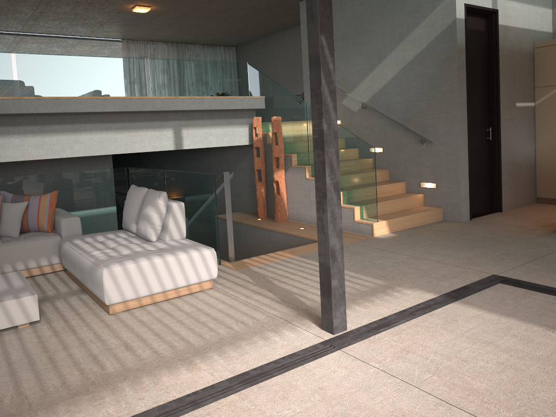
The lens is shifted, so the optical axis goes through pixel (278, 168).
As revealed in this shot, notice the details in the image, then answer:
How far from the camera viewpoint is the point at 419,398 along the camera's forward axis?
8.08 feet

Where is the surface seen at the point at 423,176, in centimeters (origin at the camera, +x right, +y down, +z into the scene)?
(214, 13, 707)

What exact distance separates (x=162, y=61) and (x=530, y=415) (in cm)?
612

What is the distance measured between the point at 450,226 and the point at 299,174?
2225mm

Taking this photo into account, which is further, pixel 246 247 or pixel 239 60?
pixel 239 60

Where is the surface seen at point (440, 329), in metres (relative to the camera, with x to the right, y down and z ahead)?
(1.11, 1.10, 3.26)

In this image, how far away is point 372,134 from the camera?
7824 mm

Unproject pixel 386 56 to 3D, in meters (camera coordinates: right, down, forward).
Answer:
(1.68, -1.74, 7.44)

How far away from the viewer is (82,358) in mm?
3092

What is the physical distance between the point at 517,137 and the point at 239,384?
636cm

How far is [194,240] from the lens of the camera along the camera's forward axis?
18.3 ft

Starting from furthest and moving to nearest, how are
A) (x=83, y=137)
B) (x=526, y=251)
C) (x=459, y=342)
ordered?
(x=83, y=137) → (x=526, y=251) → (x=459, y=342)

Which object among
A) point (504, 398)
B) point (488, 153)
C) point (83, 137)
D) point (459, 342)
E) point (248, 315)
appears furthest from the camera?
point (488, 153)

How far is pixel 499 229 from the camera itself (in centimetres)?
604

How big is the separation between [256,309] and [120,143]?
12.7ft

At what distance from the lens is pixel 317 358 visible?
2.95 metres

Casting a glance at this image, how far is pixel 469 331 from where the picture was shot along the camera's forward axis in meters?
3.21

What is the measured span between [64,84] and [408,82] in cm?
479

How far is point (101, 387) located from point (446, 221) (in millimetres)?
5247

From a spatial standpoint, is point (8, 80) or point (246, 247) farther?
point (246, 247)

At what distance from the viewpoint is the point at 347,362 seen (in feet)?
9.46

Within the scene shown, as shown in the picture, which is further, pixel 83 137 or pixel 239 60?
pixel 239 60

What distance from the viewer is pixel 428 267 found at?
15.1 feet
